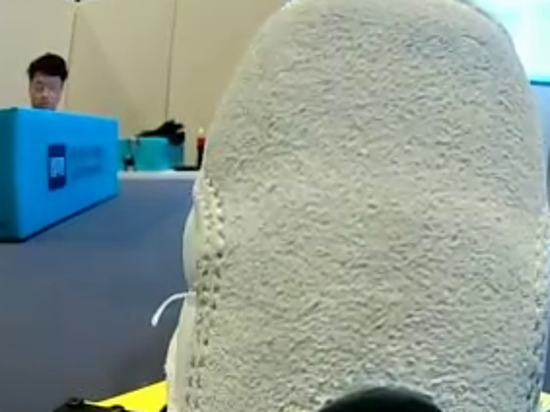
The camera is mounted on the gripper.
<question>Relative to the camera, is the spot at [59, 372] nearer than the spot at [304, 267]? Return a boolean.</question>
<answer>false</answer>
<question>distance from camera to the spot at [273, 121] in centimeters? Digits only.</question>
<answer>6.3</answer>
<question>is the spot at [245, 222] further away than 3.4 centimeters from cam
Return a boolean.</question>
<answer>true</answer>
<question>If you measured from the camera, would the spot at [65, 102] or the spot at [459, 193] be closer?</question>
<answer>spot at [459, 193]</answer>
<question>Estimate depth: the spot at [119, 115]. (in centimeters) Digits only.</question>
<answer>255.2</answer>
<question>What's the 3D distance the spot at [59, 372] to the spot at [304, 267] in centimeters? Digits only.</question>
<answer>16.7</answer>
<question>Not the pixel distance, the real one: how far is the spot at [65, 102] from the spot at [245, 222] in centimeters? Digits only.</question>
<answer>304.9</answer>
